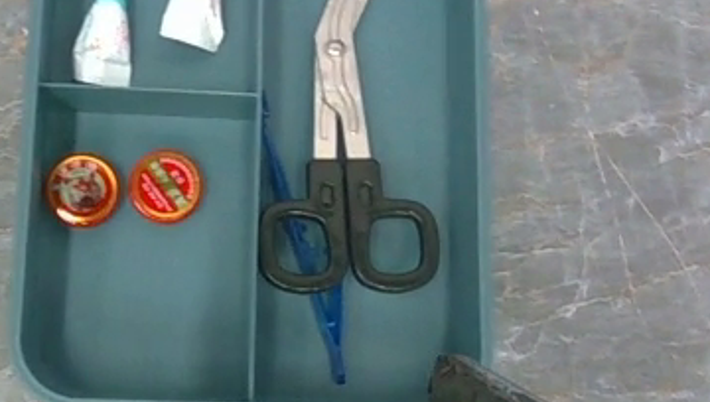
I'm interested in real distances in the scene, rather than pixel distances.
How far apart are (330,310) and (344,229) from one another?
28 mm

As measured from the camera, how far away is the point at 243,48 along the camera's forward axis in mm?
318

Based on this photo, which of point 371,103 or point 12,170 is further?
point 371,103

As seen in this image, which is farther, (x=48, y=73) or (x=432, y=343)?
(x=432, y=343)

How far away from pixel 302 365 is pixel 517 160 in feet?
0.367

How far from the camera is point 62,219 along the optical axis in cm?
28.3

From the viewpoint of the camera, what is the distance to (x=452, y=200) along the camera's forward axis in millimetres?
318

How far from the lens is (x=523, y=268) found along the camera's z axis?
32.5cm

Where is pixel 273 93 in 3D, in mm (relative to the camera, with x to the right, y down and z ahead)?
(-31, -39, 318)

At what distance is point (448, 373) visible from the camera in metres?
0.143

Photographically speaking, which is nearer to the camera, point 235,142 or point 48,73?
point 48,73

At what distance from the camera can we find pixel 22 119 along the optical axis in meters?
0.268

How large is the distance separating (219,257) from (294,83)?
7.1cm

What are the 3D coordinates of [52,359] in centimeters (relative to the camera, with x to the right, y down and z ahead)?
(-10.2, 5.3, 27.4)

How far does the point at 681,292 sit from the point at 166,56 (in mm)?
208

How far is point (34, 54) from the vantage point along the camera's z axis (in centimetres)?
27.2

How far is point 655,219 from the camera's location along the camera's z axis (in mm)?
342

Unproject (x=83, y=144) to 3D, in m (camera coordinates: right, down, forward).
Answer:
(-0.097, -0.021, 0.297)

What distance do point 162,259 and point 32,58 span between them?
0.081 metres

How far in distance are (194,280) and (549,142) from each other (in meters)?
0.143

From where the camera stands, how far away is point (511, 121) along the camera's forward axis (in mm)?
338
